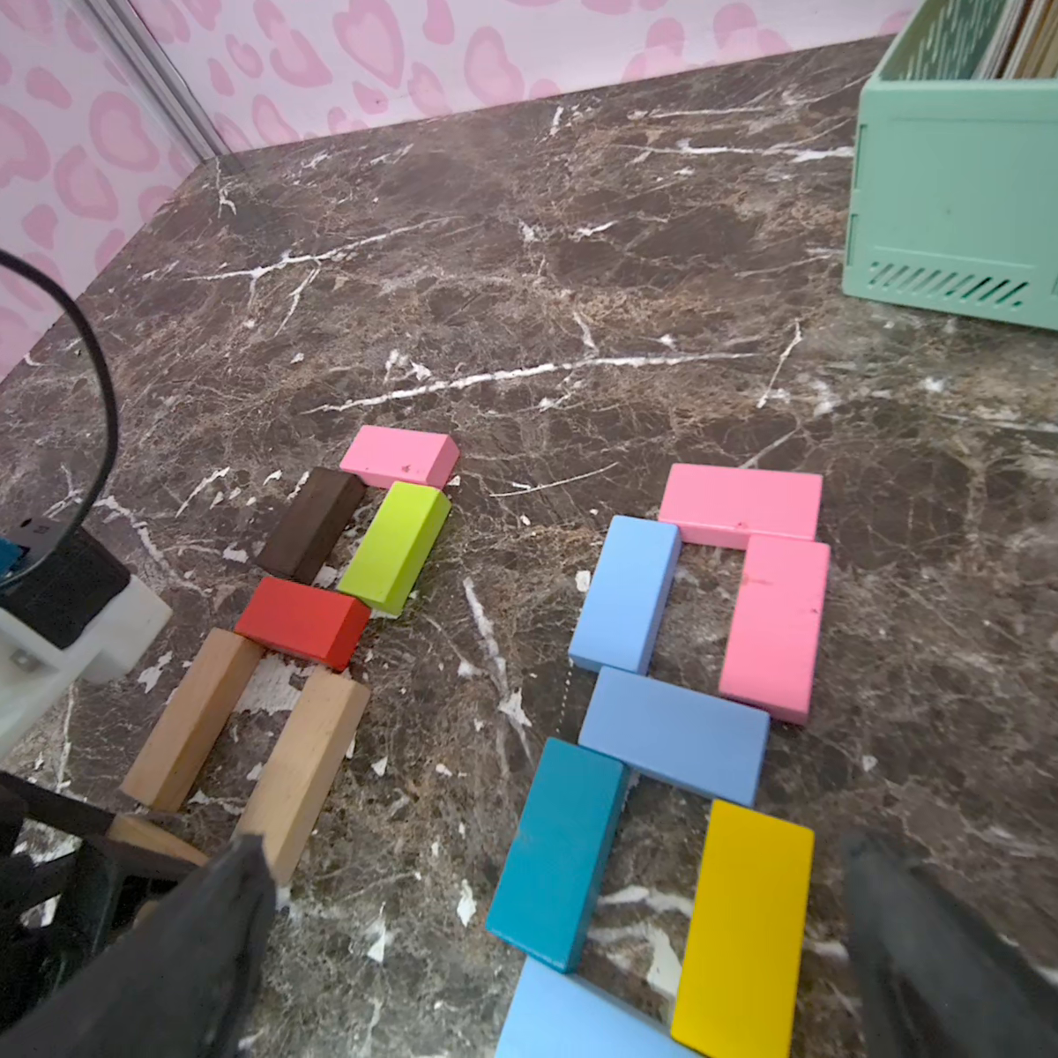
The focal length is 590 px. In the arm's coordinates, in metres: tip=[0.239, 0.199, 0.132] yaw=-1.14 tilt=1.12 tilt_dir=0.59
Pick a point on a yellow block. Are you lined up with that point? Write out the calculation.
Yellow block: pixel (738, 986)
Going straight down, the gripper lands at: (673, 931)
Offset right in the image ≈ 0.018 m
Offset up in the image ≈ -0.014 m
Image right, in the arm's axes = (cos(yaw), sin(yaw)) = (cos(-1.14), sin(-1.14)) = (0.418, -0.909)
Image up, in the arm's axes = (-sin(yaw), cos(yaw)) = (0.909, 0.418)
Move = offset right · image right + offset up · image up = 0.018 · (0.418, -0.909) + (-0.014) · (0.909, 0.418) = (-0.005, -0.022) m
New position = tip + move = (0.239, 0.199) + (-0.005, -0.022) = (0.234, 0.177) m
Distance to move = √((-0.005)² + (-0.022)²) = 0.023 m
Lined up (within 0.02 m)? 0.023 ≥ 0.02, so no
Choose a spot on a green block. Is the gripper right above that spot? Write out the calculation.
Green block: pixel (379, 578)
Going straight down, the gripper lands at: (673, 931)
Offset right in the image ≈ -0.120 m
Offset up in the image ≈ 0.131 m
Image right, in the arm's axes = (cos(yaw), sin(yaw)) = (cos(-1.14), sin(-1.14)) = (0.418, -0.909)
Image up, in the arm's axes = (-sin(yaw), cos(yaw)) = (0.909, 0.418)
Move = offset right · image right + offset up · image up = -0.120 · (0.418, -0.909) + 0.131 · (0.909, 0.418) = (0.069, 0.164) m
New position = tip + move = (0.239, 0.199) + (0.069, 0.164) = (0.308, 0.363) m
Distance to move = √(0.069² + 0.164²) = 0.178 m
Lined up (within 0.02 m)? 0.178 ≥ 0.02, so no
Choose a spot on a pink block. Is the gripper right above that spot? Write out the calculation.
Pink block: pixel (785, 575)
Going straight down, the gripper lands at: (673, 931)
Offset right in the image ≈ 0.055 m
Offset up in the image ≈ 0.101 m
Image right, in the arm's axes = (cos(yaw), sin(yaw)) = (cos(-1.14), sin(-1.14)) = (0.418, -0.909)
Image up, in the arm's axes = (-sin(yaw), cos(yaw)) = (0.909, 0.418)
Move = offset right · image right + offset up · image up = 0.055 · (0.418, -0.909) + 0.101 · (0.909, 0.418) = (0.115, -0.008) m
New position = tip + move = (0.239, 0.199) + (0.115, -0.008) = (0.354, 0.191) m
Distance to move = √(0.115² + (-0.008)²) = 0.115 m
Lined up (within 0.02 m)? 0.115 ≥ 0.02, so no
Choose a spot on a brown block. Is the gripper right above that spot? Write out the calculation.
Brown block: pixel (162, 777)
Going straight down, the gripper lands at: (673, 931)
Offset right in the image ≈ -0.216 m
Offset up in the image ≈ 0.055 m
Image right, in the arm's axes = (cos(yaw), sin(yaw)) = (cos(-1.14), sin(-1.14)) = (0.418, -0.909)
Image up, in the arm's axes = (-sin(yaw), cos(yaw)) = (0.909, 0.418)
Move = offset right · image right + offset up · image up = -0.216 · (0.418, -0.909) + 0.055 · (0.909, 0.418) = (-0.040, 0.219) m
New position = tip + move = (0.239, 0.199) + (-0.040, 0.219) = (0.199, 0.418) m
Distance to move = √((-0.040)² + 0.219²) = 0.223 m
Lined up (within 0.02 m)? 0.223 ≥ 0.02, so no
